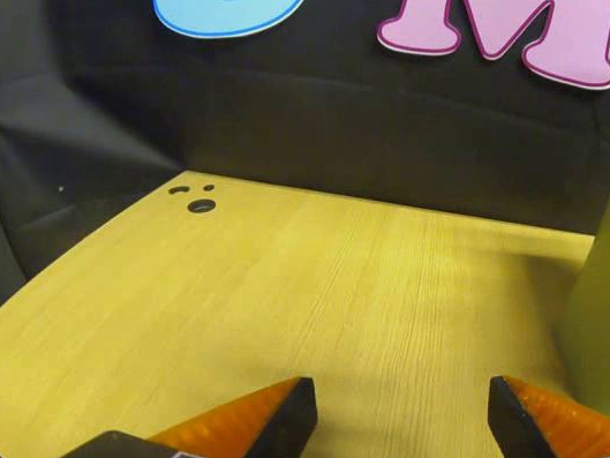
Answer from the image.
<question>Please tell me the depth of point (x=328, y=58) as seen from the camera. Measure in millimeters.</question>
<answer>About 507 mm.</answer>
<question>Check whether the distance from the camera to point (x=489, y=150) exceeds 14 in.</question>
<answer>Yes.</answer>
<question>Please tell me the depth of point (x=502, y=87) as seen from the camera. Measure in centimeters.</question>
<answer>About 44.3 cm.</answer>
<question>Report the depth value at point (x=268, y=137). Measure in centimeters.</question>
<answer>About 64.4 cm.</answer>
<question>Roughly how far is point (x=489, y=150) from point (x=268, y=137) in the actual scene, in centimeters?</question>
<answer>About 38.1 cm.</answer>
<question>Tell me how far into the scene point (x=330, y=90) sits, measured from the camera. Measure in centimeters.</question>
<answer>About 54.4 cm.</answer>
